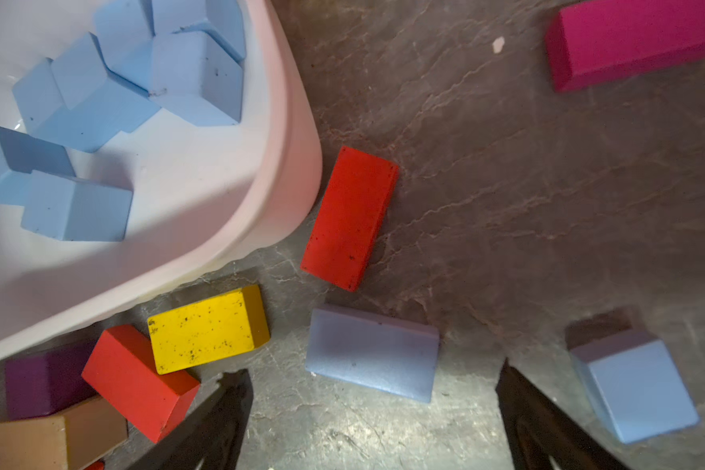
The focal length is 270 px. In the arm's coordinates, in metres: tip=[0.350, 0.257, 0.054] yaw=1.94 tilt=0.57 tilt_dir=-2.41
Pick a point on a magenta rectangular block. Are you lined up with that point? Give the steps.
Magenta rectangular block: pixel (609, 40)
Spot straight below the gripper: (386, 358)
Offset right in the image ≈ 0.092 m
Offset up in the image ≈ 0.126 m
Image right, in the arm's axes = (cos(yaw), sin(yaw)) = (cos(1.94), sin(1.94)) = (-0.361, 0.933)
Image up, in the arm's axes = (-sin(yaw), cos(yaw)) = (-0.933, -0.361)
Move = offset right * image right + offset up * image up = 0.092 * (-0.361, 0.933) + 0.126 * (-0.933, -0.361) = (-0.151, 0.040) m
Target = tip + move = (0.350, 0.257) + (-0.151, 0.040) = (0.199, 0.297) m
Distance to move = sqrt((-0.151)^2 + 0.040^2) = 0.156 m
Lined up (within 0.02 m)? 0.156 >= 0.02, so no
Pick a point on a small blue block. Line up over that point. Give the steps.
Small blue block: pixel (75, 210)
Spot straight below the gripper: (386, 358)
Offset right in the image ≈ -0.162 m
Offset up in the image ≈ 0.064 m
Image right, in the arm's axes = (cos(yaw), sin(yaw)) = (cos(1.94), sin(1.94)) = (-0.361, 0.933)
Image up, in the arm's axes = (-sin(yaw), cos(yaw)) = (-0.933, -0.361)
Move = offset right * image right + offset up * image up = -0.162 * (-0.361, 0.933) + 0.064 * (-0.933, -0.361) = (-0.001, -0.174) m
Target = tip + move = (0.350, 0.257) + (-0.001, -0.174) = (0.349, 0.083) m
Distance to move = sqrt((-0.001)^2 + (-0.174)^2) = 0.174 m
Lined up before the move (within 0.02 m)? 0.174 >= 0.02, so no
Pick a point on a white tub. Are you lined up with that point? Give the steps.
White tub: pixel (226, 185)
Spot straight below the gripper: (386, 358)
Offset right in the image ≈ -0.095 m
Offset up in the image ≈ 0.080 m
Image right, in the arm's axes = (cos(yaw), sin(yaw)) = (cos(1.94), sin(1.94)) = (-0.361, 0.933)
Image up, in the arm's axes = (-sin(yaw), cos(yaw)) = (-0.933, -0.361)
Move = offset right * image right + offset up * image up = -0.095 * (-0.361, 0.933) + 0.080 * (-0.933, -0.361) = (-0.040, -0.118) m
Target = tip + move = (0.350, 0.257) + (-0.040, -0.118) = (0.310, 0.139) m
Distance to move = sqrt((-0.040)^2 + (-0.118)^2) = 0.125 m
Lined up (within 0.02 m)? 0.125 >= 0.02, so no
